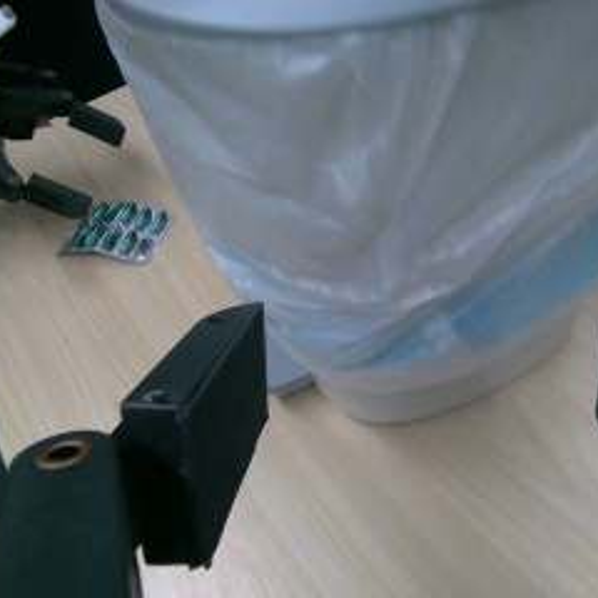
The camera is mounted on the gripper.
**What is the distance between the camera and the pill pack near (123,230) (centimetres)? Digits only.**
43.9

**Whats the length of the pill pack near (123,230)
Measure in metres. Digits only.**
0.075

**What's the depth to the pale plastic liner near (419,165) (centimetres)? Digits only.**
15.6

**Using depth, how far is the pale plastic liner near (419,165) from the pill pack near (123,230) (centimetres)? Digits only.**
35.9

